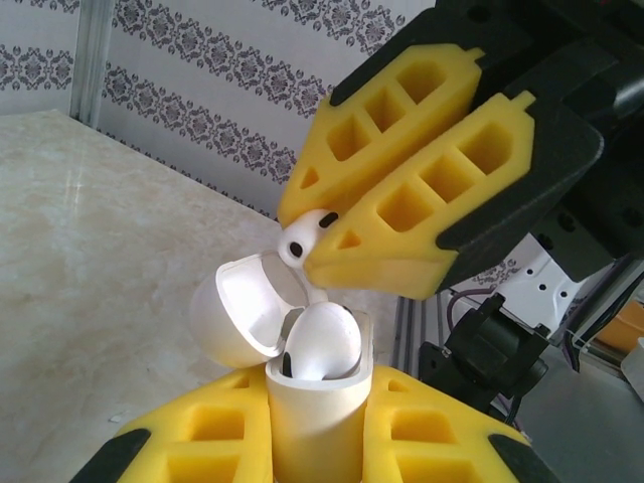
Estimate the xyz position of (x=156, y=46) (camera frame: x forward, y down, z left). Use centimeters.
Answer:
(71.4, -36.0, 28.9)

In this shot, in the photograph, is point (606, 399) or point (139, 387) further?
point (606, 399)

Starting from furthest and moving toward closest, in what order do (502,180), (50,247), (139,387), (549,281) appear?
(50,247), (549,281), (139,387), (502,180)

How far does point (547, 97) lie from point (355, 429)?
0.266ft

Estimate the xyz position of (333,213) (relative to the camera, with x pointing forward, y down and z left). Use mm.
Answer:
(110, -9, -5)

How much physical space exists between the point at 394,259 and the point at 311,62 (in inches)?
25.25

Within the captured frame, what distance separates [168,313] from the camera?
418 millimetres

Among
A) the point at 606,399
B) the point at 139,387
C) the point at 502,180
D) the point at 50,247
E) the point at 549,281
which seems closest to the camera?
the point at 502,180

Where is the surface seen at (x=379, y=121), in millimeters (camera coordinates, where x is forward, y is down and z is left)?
(111, -35, -18)

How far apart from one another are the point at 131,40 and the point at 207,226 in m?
0.410

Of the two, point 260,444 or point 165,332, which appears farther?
point 165,332

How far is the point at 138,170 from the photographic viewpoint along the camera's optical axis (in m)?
0.658

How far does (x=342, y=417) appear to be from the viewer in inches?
2.79

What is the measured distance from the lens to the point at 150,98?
0.754 metres

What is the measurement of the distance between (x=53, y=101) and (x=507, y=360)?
2.765ft

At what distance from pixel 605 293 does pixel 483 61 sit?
0.659m

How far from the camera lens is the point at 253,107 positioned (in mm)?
710

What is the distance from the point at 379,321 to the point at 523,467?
1.706 ft

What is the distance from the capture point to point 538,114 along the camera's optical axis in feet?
0.284

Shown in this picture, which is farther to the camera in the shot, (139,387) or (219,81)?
(219,81)

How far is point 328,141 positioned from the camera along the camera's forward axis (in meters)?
0.109

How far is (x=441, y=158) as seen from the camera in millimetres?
93

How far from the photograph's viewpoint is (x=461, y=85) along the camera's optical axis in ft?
0.318
